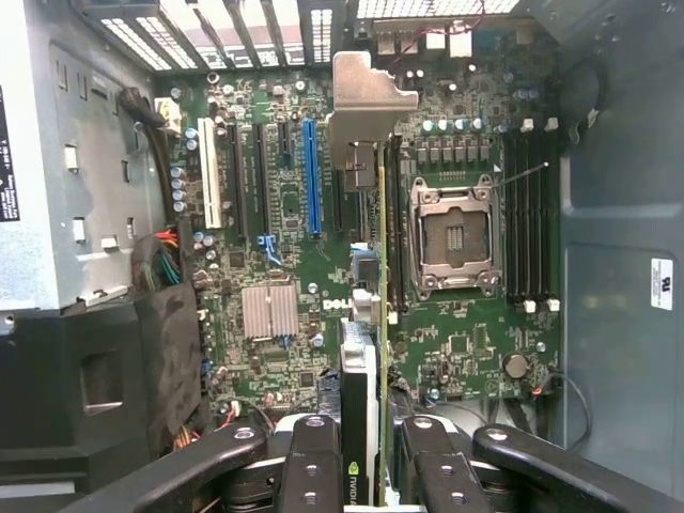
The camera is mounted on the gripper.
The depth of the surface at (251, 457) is 4 in.
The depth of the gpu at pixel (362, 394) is 5 in.
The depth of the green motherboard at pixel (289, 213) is 14 in.
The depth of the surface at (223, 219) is 14 in.
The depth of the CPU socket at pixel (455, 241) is 14 in.
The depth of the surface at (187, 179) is 13 in.
